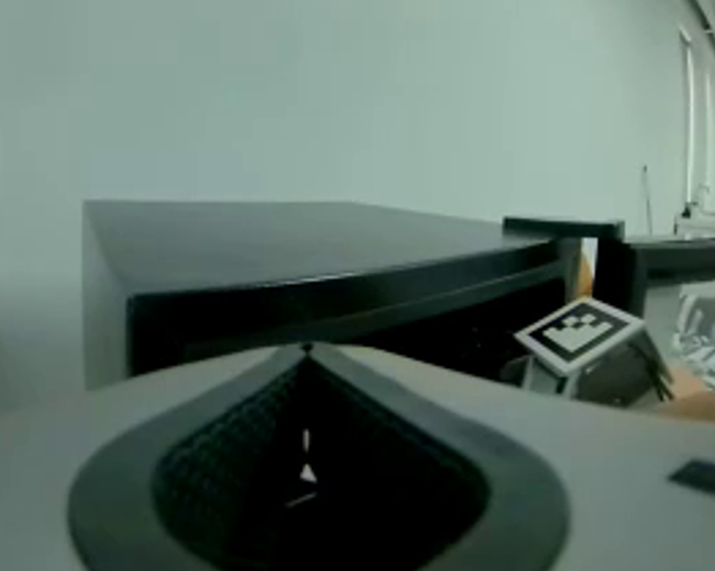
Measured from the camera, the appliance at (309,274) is 18.7 cm away.
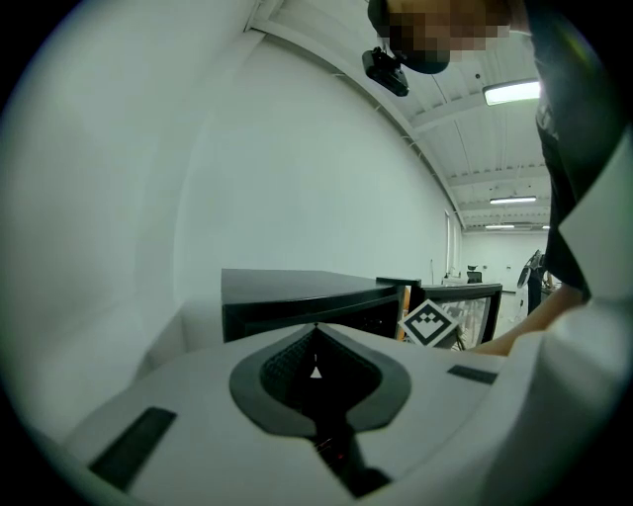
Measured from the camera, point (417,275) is 159.9 cm away.
